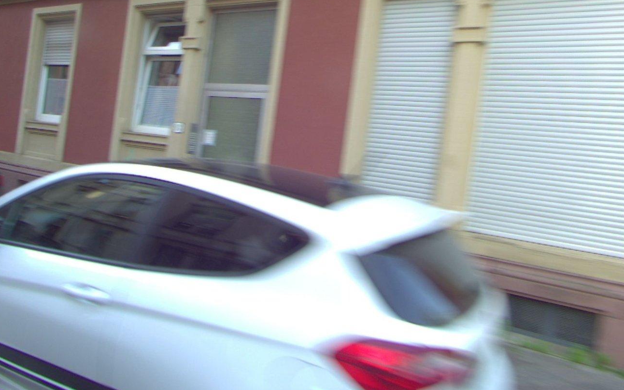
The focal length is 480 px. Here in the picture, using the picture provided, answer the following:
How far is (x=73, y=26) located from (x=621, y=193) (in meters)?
8.88

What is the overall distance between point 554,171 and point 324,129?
2.55m

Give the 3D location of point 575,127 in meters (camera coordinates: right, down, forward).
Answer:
(2.61, -0.66, 4.84)

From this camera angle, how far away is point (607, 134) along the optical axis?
469 cm

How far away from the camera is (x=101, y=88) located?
25.9ft

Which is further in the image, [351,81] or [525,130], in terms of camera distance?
[351,81]

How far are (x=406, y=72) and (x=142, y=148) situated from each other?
4.28m

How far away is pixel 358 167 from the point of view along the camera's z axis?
573 centimetres

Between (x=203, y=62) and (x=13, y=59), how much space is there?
4.97 m

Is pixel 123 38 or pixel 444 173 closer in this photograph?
pixel 444 173

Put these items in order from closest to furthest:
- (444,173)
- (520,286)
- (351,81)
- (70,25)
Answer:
(520,286) < (444,173) < (351,81) < (70,25)

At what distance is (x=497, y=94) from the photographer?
5150 mm

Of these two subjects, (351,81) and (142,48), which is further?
(142,48)

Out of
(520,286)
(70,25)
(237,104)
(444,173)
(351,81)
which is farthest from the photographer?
(70,25)

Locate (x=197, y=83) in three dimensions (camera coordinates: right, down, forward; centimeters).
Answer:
(-171, -161, 698)

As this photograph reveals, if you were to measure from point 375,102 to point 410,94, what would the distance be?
1.41 ft

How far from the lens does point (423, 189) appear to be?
550cm

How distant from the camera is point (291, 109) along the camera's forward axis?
6.12m

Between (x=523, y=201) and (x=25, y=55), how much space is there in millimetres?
9184

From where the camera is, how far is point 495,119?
16.9 ft

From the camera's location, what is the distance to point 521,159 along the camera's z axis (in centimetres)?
507

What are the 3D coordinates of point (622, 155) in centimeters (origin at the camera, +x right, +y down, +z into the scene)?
(293, -37, 465)

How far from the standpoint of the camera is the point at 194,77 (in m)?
6.95
